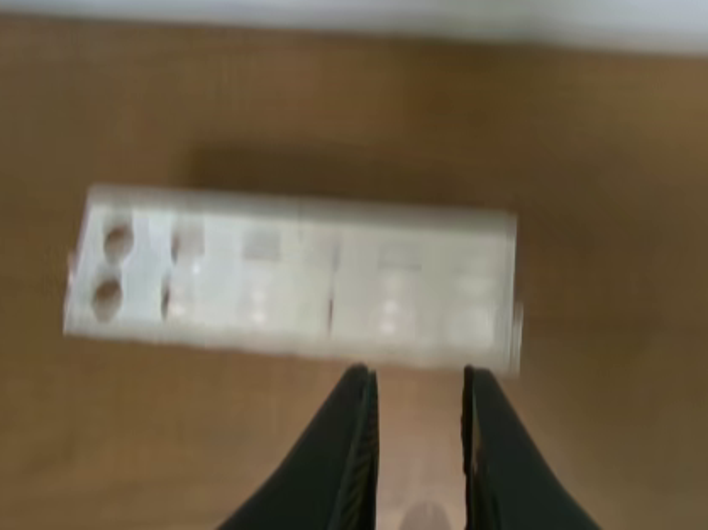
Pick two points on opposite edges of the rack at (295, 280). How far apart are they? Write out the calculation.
Physical span ≈ 18.4 cm
Edge pixels: (72, 261), (513, 293)
Span in the image = √((513 - 72)² + (293 - 261)²) = 442 px
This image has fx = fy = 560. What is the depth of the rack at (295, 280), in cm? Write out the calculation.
Distance = focal length · physical span / span in the image = 560 · 18.4 / 442 = 23.3 cm
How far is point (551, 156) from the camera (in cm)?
31.7
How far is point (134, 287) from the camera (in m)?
0.229
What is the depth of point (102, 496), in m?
0.292
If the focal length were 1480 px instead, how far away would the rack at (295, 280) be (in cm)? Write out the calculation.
Distance = focal length · physical span / span in the image = 1480 · 18.4 / 442 = 61.6 cm
